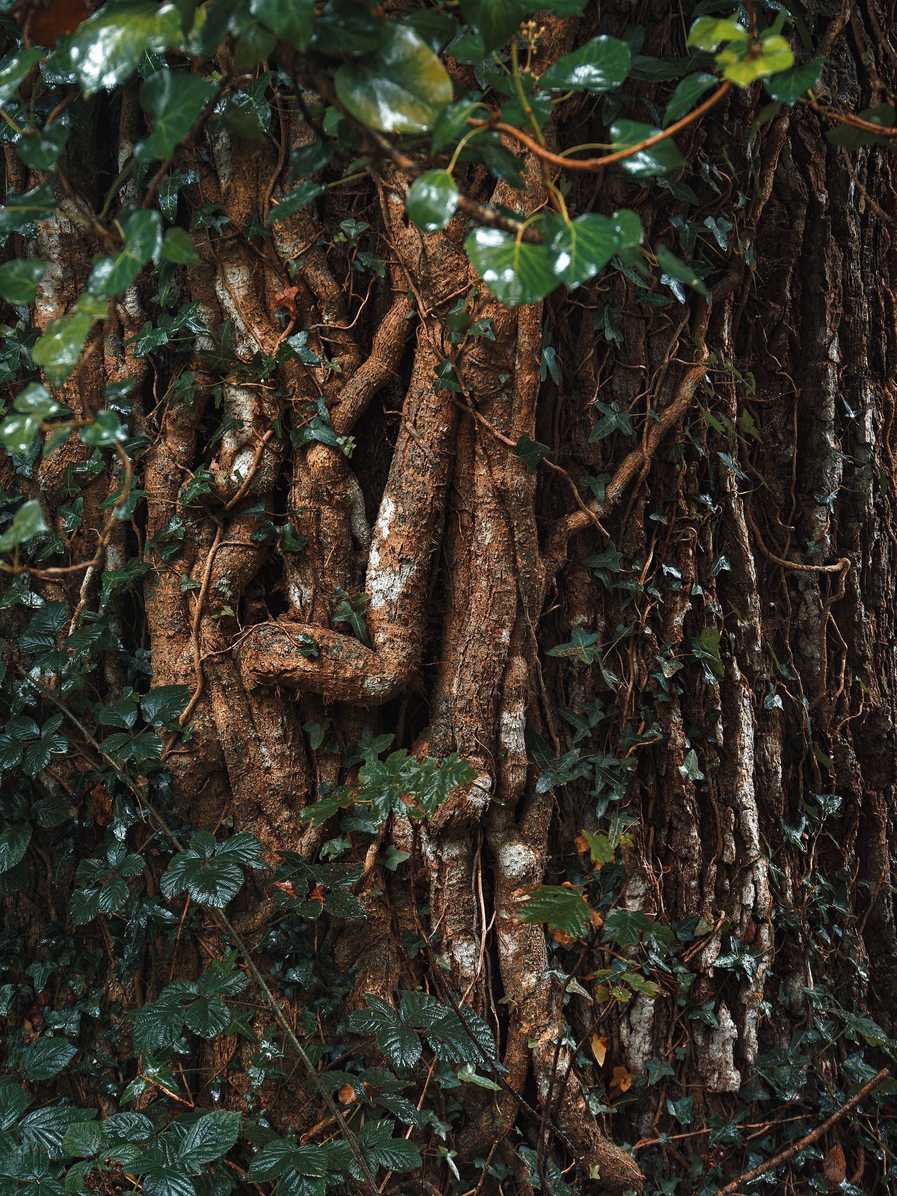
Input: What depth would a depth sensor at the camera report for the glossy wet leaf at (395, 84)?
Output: About 71.8 centimetres
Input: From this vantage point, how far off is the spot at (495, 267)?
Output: About 73.2 centimetres
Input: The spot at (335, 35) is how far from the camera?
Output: About 70.9 centimetres
